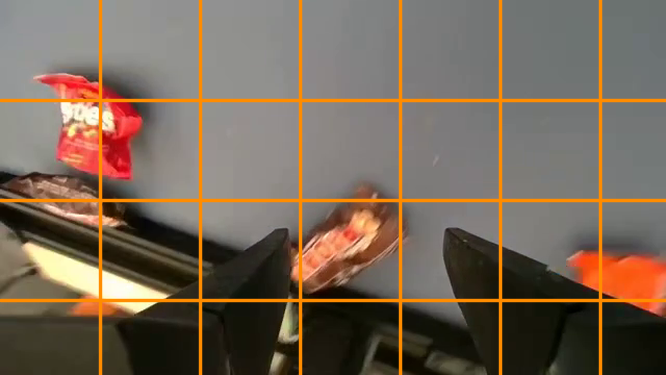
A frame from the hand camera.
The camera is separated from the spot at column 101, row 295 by 37 cm.
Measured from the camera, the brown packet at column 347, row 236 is 19 cm away.
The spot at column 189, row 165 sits 22 cm from the camera.
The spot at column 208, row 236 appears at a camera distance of 26 cm.
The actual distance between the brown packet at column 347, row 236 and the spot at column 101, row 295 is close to 33 cm.
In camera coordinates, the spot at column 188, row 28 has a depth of 16 cm.
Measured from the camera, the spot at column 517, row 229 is 17 cm away.
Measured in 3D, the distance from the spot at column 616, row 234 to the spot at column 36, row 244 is 46 cm.
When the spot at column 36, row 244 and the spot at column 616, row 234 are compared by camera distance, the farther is the spot at column 36, row 244.
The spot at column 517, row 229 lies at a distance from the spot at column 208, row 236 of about 21 cm.
